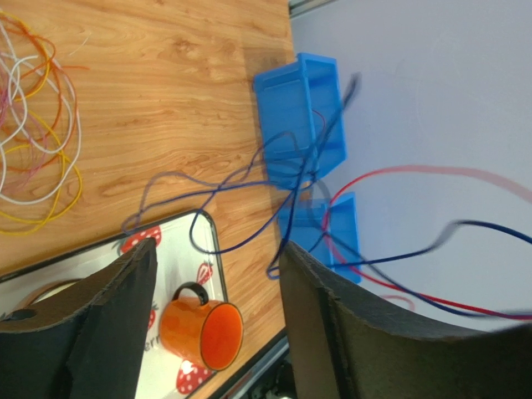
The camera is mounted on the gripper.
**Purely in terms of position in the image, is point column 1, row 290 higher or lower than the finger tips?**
lower

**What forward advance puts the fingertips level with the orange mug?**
approx. 9.4 cm

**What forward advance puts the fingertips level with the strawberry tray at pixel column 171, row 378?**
approx. 5.4 cm

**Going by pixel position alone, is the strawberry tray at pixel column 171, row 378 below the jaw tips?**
yes

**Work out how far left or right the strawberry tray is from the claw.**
left 6.9 cm

